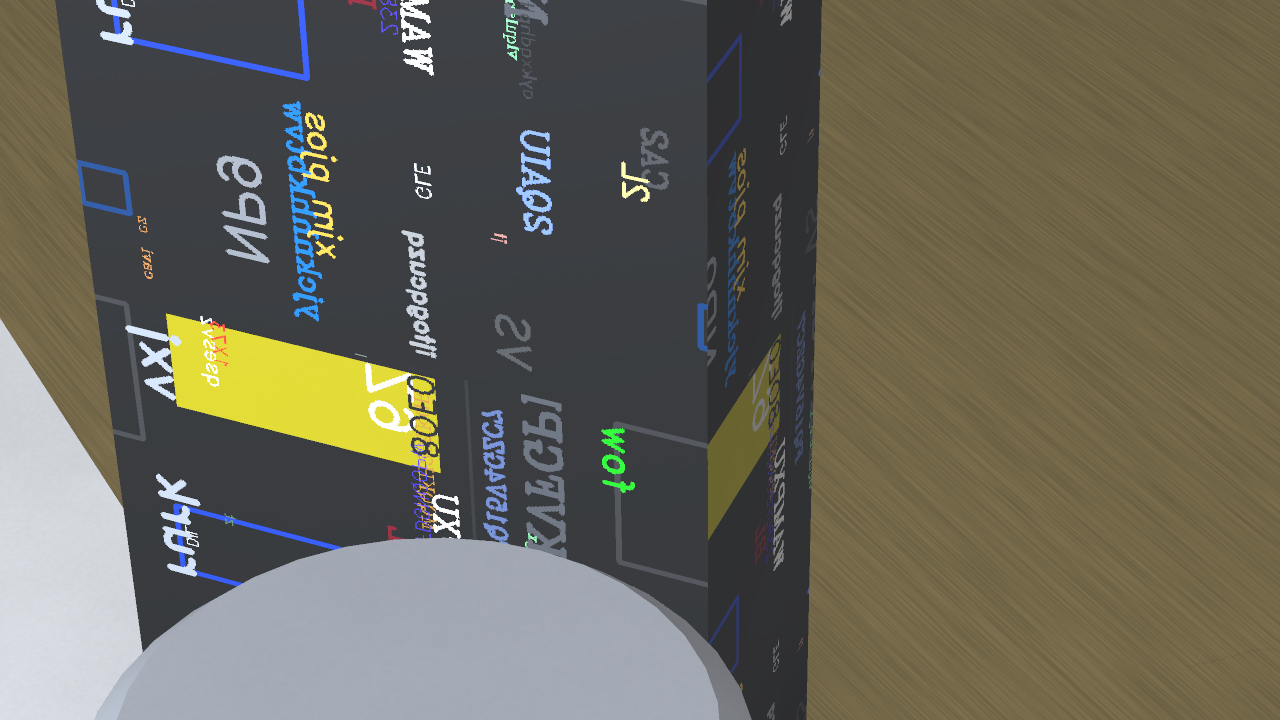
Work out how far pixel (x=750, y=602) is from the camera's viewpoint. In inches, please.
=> 18.9 in.
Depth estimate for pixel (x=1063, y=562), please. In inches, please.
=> 22.0 in.
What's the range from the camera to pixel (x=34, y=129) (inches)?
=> 26.4 in.
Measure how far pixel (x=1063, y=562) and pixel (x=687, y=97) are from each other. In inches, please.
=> 6.8 in.
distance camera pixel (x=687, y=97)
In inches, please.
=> 16.3 in.
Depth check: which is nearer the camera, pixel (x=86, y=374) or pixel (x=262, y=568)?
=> Pixel (x=262, y=568).
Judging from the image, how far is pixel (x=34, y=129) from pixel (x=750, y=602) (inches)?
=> 9.7 in.
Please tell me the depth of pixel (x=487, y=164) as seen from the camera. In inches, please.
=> 17.0 in.
